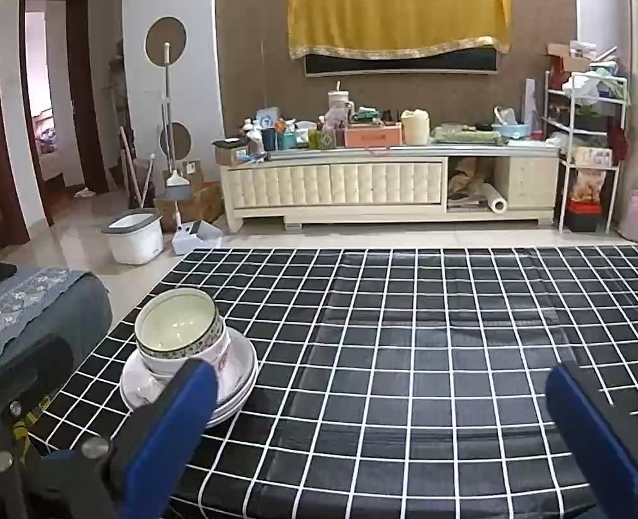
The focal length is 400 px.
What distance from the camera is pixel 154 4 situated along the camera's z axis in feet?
6.362

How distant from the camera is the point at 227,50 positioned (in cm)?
205.0

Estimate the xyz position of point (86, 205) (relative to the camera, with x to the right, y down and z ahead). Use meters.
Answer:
(-2.133, -0.461, 3.113)

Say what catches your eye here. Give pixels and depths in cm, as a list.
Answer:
- black checked table [444,325]: 55.9 cm

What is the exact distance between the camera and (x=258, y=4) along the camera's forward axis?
1.894 metres

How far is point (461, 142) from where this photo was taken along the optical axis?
176.0 centimetres

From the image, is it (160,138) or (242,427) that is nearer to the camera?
(242,427)

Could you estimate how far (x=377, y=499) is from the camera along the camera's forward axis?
12.77 inches

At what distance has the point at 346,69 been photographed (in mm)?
1934

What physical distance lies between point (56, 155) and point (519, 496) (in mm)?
4907

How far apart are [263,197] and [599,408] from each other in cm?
201.8

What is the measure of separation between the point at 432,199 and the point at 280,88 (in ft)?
3.506

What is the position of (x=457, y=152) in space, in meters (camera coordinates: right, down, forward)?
(0.648, -0.511, 1.742)

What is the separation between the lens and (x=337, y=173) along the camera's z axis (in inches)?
74.66

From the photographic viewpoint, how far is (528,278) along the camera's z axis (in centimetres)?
63.9

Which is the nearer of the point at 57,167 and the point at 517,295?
the point at 517,295

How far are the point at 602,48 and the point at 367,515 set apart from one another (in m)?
2.478

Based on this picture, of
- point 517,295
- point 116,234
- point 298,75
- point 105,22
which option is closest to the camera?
point 517,295
